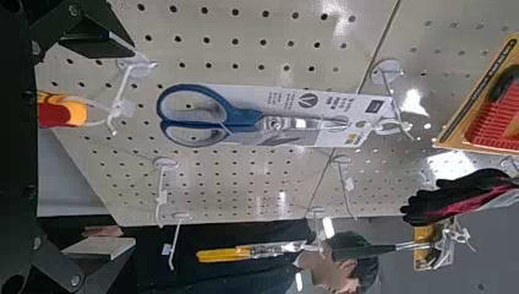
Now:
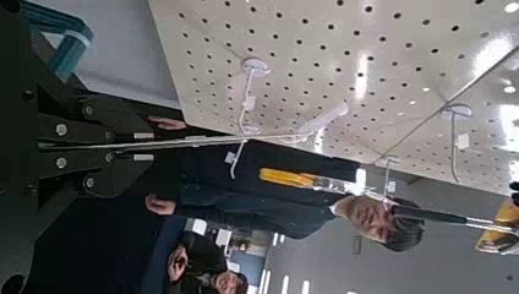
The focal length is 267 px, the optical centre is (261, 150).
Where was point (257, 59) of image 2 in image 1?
[164, 158]
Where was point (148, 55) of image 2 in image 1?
[67, 173]
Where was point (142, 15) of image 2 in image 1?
[53, 142]
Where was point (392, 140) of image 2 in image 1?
[307, 194]
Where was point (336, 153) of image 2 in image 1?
[268, 217]
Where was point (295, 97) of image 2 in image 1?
[210, 180]
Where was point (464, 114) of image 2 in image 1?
[346, 162]
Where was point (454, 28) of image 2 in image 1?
hidden
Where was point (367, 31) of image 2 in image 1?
hidden
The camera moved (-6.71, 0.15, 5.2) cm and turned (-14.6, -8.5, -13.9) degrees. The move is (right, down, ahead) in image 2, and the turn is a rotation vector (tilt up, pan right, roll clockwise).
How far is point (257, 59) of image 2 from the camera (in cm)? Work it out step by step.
Same point in image 1: (164, 158)
Lens distortion: small
Corrected for the turn = (164, 158) rotated by (14.6, 8.5, 13.9) degrees = (213, 72)
Shift in x = 213 − 257 = -44 px
Pixels from centre = 213 − 261 = -48 px
Depth = (focal length × move right − pixels from centre × move ahead) / shift = (267 × (-6.71) − (-48) × 5.2) / (-44) = (-1791.57 − (-249.6)) / (-44) = -1541.97 / (-44) = 35.0 cm
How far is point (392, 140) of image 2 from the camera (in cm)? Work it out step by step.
Same point in image 1: (307, 194)
Lens distortion: small
Corrected for the turn = (307, 194) rotated by (14.6, 8.5, 13.9) degrees = (344, 141)
Shift in x = 344 − 392 = -48 px
Pixels from centre = 344 − 261 = 83 px
Depth = (focal length × move right − pixels from centre × move ahead) / shift = (267 × (-6.71) − 83 × 5.2) / (-48) = (-1791.57 − 431.6) / (-48) = -2223.17 / (-48) = 46.3 cm
